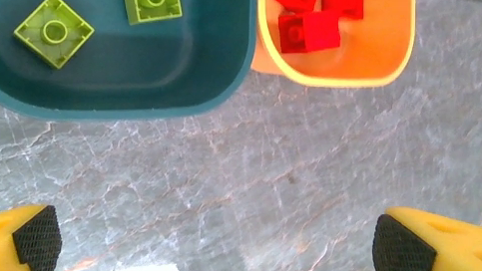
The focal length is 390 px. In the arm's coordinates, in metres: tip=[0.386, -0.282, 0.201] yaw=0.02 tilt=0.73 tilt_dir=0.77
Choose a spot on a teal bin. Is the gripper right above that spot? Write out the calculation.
Teal bin: at (175, 68)
Going straight down, the gripper lands at: (62, 140)
Gap right in the picture ≈ 0.078 m
Gap up in the picture ≈ 0.047 m
Picture right, in the arm's axes = (cos(yaw), sin(yaw)) = (cos(0.02), sin(0.02)) = (1.000, 0.020)
Picture up, in the arm's axes = (-sin(yaw), cos(yaw)) = (-0.020, 1.000)
Move = gap right · picture right + gap up · picture up = 0.078 · (1.000, 0.020) + 0.047 · (-0.020, 1.000) = (0.077, 0.049) m
Target = tip + move = (0.386, -0.282) + (0.077, 0.049) = (0.463, -0.233) m
Distance to move = √(0.077² + 0.049²) = 0.091 m
Lined up (within 0.02 m)? 0.091 ≥ 0.02, so no
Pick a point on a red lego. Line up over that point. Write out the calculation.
Red lego: at (310, 31)
Going straight down, the gripper lands at: (62, 140)
Gap right in the picture ≈ 0.184 m
Gap up in the picture ≈ 0.076 m
Picture right, in the arm's axes = (cos(yaw), sin(yaw)) = (cos(0.02), sin(0.02)) = (1.000, 0.020)
Picture up, in the arm's axes = (-sin(yaw), cos(yaw)) = (-0.020, 1.000)
Move = gap right · picture right + gap up · picture up = 0.184 · (1.000, 0.020) + 0.076 · (-0.020, 1.000) = (0.182, 0.080) m
Target = tip + move = (0.386, -0.282) + (0.182, 0.080) = (0.568, -0.202) m
Distance to move = √(0.182² + 0.080²) = 0.199 m
Lined up to begin with (within 0.02 m)? 0.199 ≥ 0.02, so no
